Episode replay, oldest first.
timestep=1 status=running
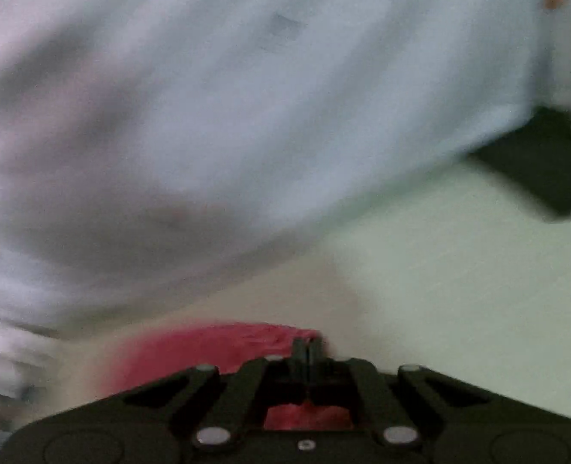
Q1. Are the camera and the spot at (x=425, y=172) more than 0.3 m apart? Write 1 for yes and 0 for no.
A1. 1

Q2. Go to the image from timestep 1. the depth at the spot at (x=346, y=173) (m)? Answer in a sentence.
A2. The range from the camera to the spot at (x=346, y=173) is 0.479 m.

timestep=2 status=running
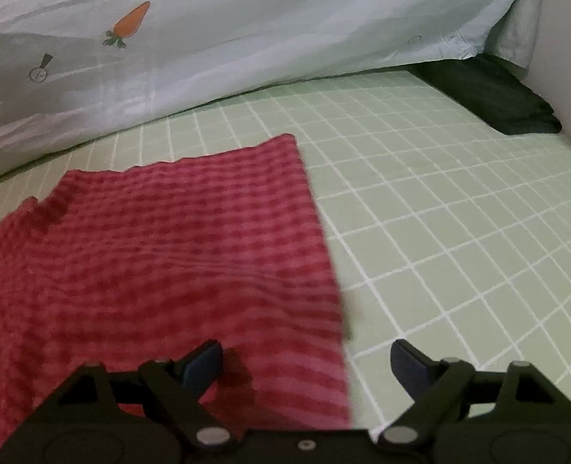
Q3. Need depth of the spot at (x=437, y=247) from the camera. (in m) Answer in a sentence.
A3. The spot at (x=437, y=247) appears at a camera distance of 0.253 m.

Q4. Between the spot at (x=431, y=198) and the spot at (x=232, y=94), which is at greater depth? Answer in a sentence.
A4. Between the spot at (x=232, y=94) and the spot at (x=431, y=198), the one that lies farther from the camera is the spot at (x=232, y=94).

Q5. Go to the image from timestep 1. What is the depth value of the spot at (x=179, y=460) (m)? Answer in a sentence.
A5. The distance between the camera and the spot at (x=179, y=460) comes out to 0.044 m.

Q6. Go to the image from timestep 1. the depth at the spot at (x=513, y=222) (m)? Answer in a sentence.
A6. The spot at (x=513, y=222) appears at a camera distance of 0.332 m.

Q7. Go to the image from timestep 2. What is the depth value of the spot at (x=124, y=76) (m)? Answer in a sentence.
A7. The spot at (x=124, y=76) has a depth from the camera of 0.333 m.

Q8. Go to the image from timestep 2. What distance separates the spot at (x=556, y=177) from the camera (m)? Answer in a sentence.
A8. The camera is separated from the spot at (x=556, y=177) by 0.336 m.

